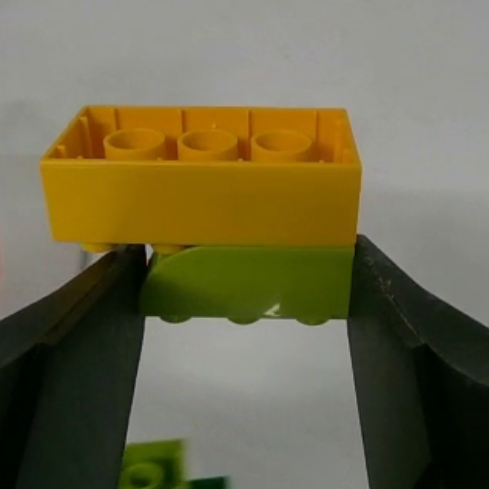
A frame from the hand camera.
Give me the range from the camera to the green lego at pixel (239,283). Tell me briefly.
Answer: Roughly 13.0 centimeters from the viewpoint.
Looking at this photo, what's the depth of the yellow lego at pixel (170,178)? Tell me briefly.
Answer: 11.8 centimeters or so.
